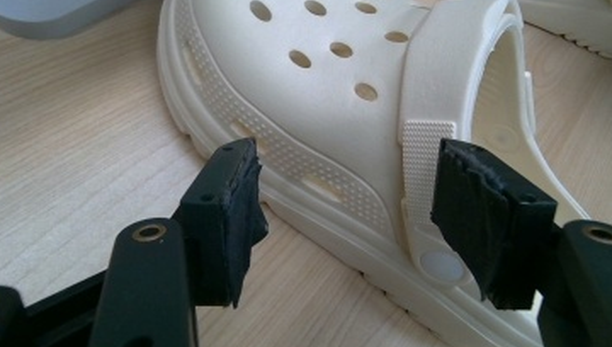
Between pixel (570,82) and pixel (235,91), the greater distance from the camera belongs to pixel (570,82).
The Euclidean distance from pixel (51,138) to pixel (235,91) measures 8.3 centimetres.
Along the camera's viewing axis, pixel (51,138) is 15.5 centimetres out.
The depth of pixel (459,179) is 8.8 centimetres.
